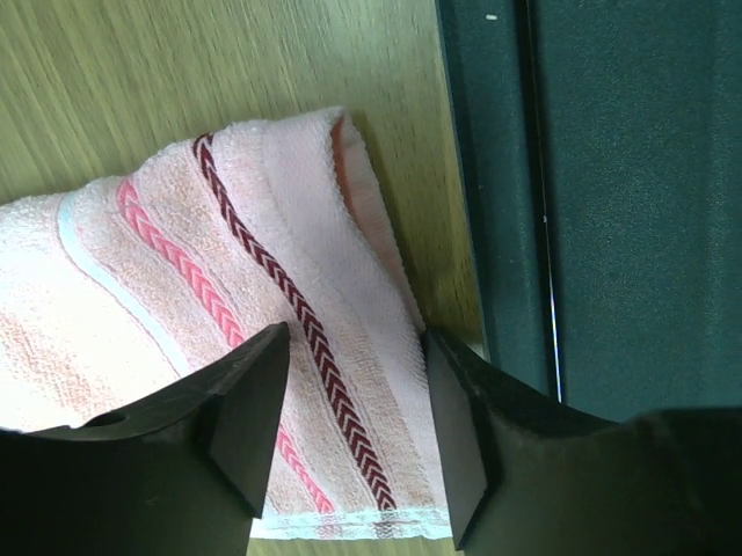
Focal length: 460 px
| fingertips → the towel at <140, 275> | 8 centimetres |
